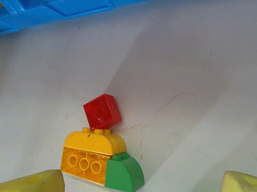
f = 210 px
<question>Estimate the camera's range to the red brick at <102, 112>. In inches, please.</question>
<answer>about 8.9 inches</answer>
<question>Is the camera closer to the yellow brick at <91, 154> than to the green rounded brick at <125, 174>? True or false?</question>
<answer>false</answer>
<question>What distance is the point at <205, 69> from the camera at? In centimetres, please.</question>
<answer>about 20.6 centimetres</answer>
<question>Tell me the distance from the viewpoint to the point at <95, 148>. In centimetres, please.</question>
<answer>about 21.3 centimetres</answer>
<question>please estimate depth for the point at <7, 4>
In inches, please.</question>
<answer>about 9.9 inches</answer>
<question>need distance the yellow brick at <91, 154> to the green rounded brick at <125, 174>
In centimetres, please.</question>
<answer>about 4.9 centimetres</answer>
